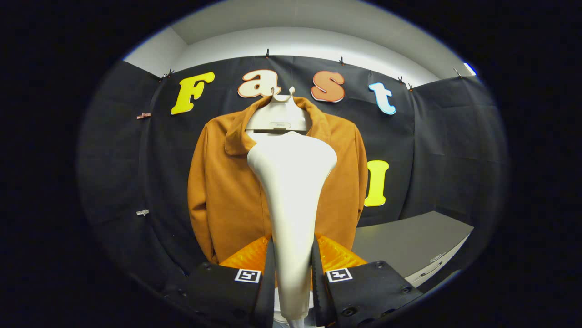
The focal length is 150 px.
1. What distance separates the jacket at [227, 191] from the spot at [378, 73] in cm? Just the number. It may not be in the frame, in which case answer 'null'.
127.7
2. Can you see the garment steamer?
Yes.
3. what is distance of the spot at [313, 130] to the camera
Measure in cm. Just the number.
29.0
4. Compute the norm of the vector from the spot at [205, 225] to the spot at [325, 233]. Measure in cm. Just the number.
27.8
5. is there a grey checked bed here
No.
